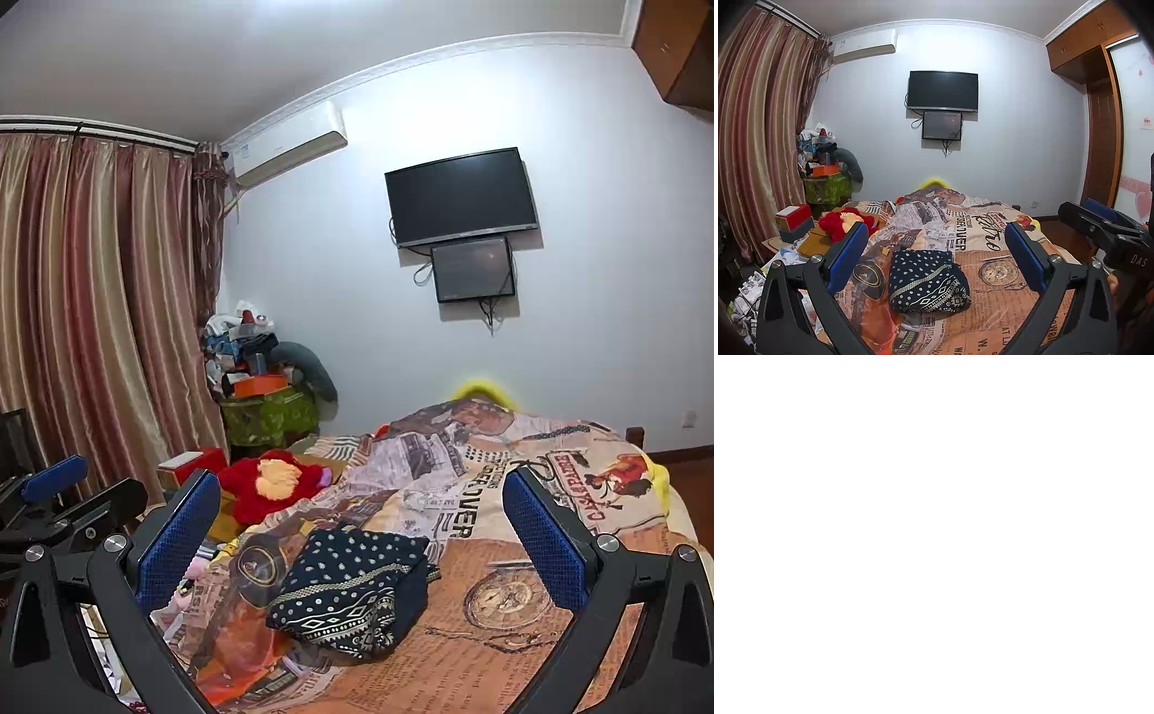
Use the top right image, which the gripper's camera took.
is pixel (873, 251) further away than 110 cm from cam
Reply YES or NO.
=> NO
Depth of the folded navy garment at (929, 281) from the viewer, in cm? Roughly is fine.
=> 38 cm
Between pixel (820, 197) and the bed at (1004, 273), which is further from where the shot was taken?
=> pixel (820, 197)
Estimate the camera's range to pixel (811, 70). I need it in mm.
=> 1335 mm
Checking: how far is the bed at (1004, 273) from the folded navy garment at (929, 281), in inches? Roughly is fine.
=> 10 in
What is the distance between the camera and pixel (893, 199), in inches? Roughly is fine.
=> 75 in
